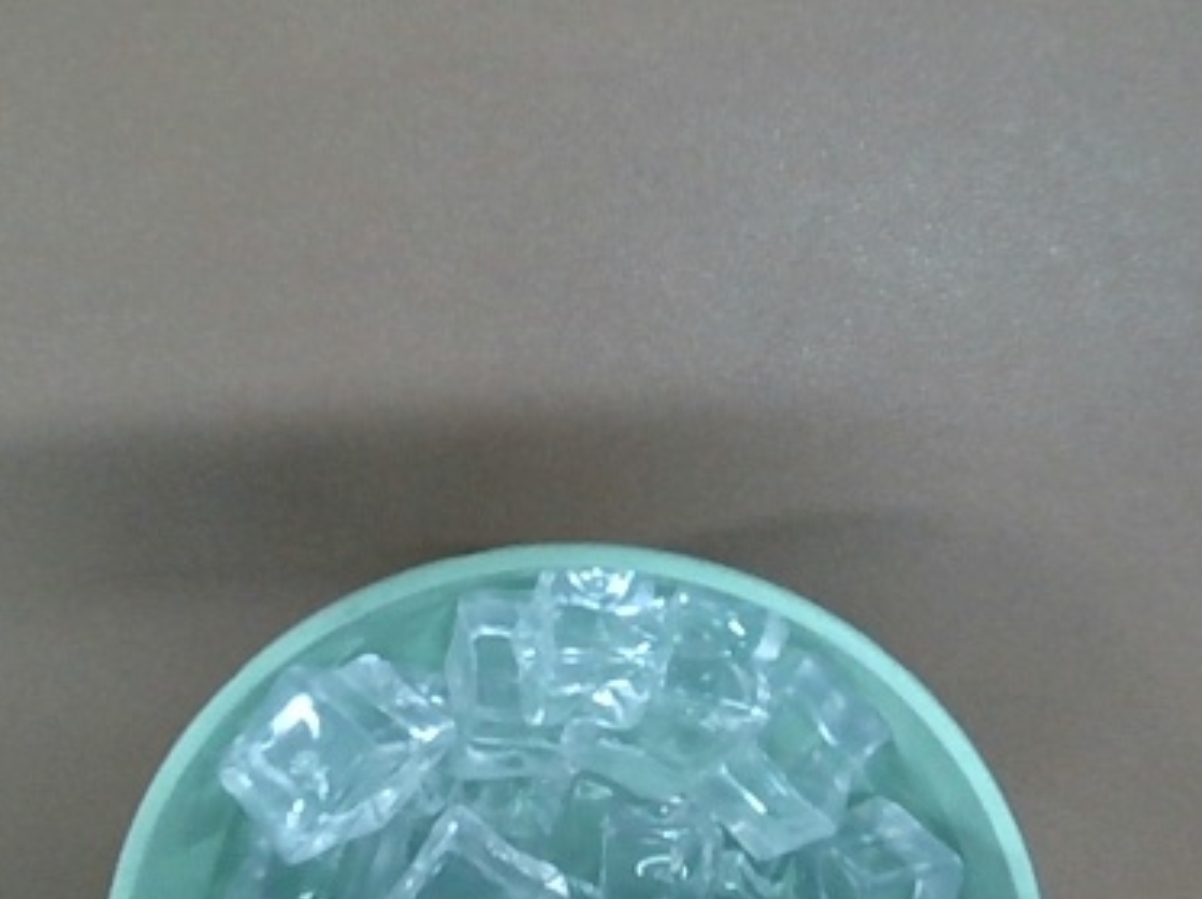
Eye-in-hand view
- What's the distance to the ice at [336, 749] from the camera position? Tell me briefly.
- The camera is separated from the ice at [336, 749] by 18.6cm.
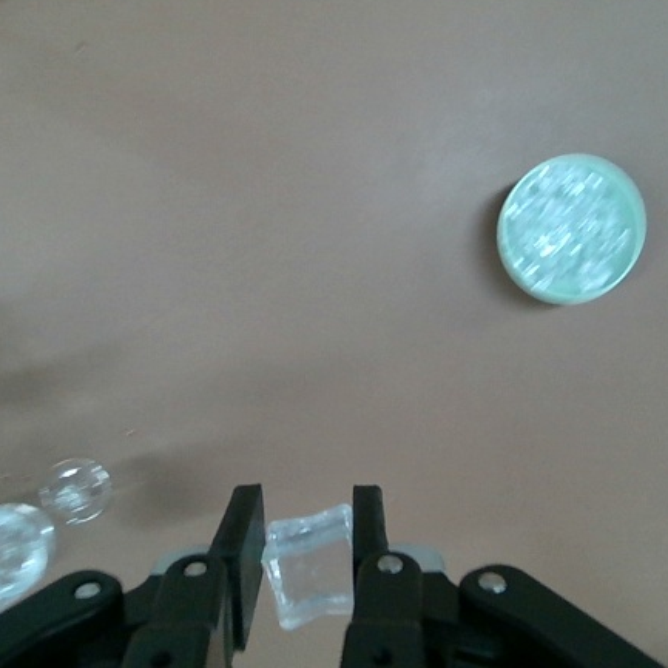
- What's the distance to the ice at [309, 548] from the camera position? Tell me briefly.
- The camera is separated from the ice at [309, 548] by 16.3cm.
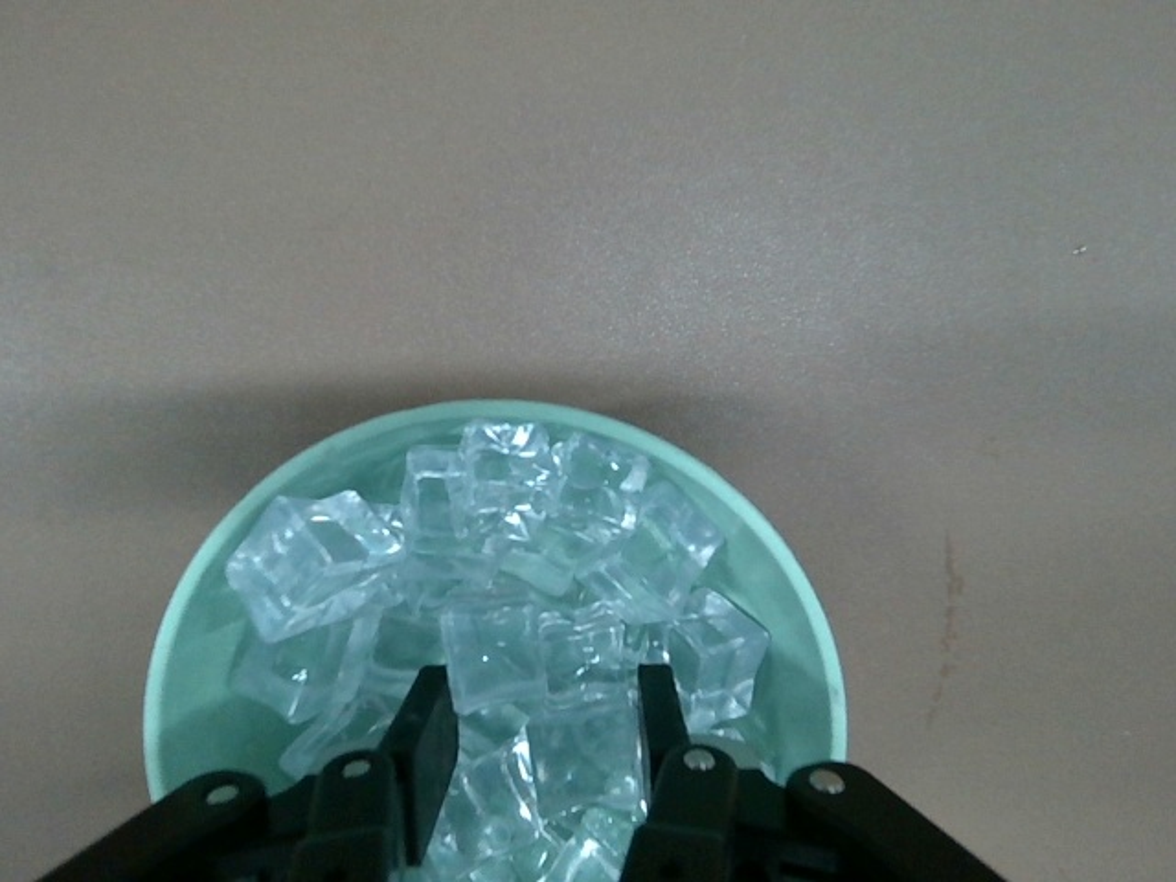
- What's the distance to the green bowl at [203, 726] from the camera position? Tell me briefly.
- The camera is separated from the green bowl at [203, 726] by 14.4cm.
